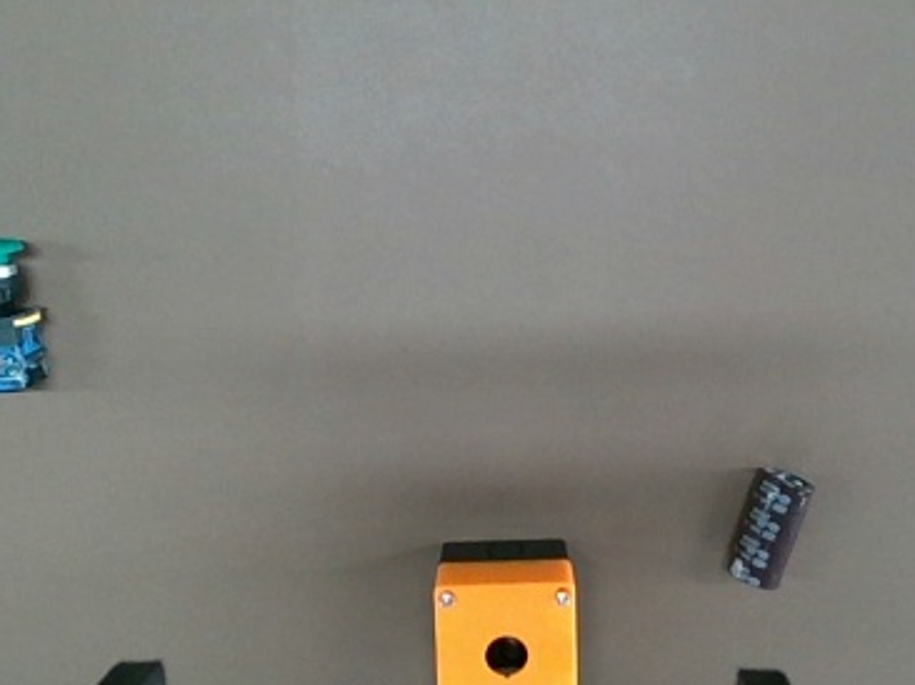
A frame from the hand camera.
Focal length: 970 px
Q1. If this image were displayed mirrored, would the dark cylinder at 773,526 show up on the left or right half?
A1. Left.

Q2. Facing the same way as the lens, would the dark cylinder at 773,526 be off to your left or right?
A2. Right.

